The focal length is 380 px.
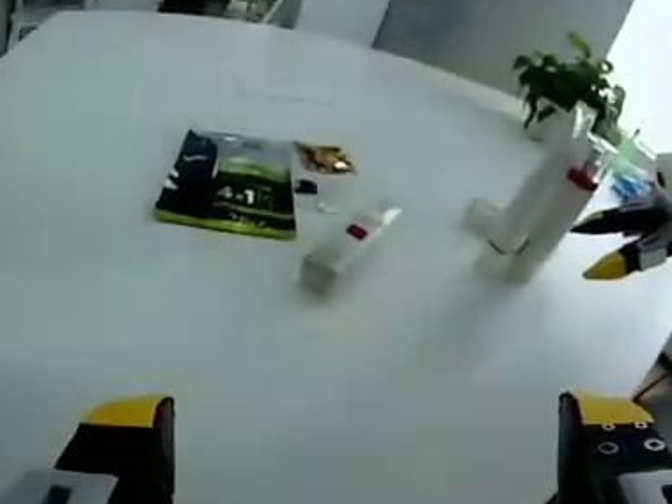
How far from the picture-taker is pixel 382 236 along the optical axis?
343 mm

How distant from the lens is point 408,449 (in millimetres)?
196

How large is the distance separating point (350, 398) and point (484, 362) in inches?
4.58

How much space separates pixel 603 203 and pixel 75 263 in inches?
39.67

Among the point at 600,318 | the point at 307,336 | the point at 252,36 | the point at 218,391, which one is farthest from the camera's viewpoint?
the point at 252,36

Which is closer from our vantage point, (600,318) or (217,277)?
(217,277)

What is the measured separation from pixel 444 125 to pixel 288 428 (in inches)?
26.06

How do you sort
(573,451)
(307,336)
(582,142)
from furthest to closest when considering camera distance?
(582,142) → (307,336) → (573,451)

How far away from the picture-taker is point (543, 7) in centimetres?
203.1

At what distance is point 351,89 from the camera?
66.8 centimetres

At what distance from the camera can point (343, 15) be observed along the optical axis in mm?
2562

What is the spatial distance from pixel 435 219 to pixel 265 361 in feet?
0.85

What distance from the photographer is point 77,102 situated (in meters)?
0.35

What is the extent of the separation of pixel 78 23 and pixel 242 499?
93.4cm

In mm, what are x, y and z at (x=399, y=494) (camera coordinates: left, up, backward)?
(-32, -133, -173)

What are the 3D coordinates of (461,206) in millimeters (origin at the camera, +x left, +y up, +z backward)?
(-155, 55, -443)

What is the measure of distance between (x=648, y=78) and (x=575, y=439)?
2655 millimetres

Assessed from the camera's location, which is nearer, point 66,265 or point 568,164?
point 66,265

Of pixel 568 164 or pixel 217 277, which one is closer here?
pixel 217 277

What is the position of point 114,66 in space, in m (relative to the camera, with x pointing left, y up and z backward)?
(0.351, 0.276, -0.455)

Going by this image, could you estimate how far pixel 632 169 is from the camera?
4.049ft

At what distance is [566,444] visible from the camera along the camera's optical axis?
0.08m

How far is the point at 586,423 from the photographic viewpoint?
0.08 meters
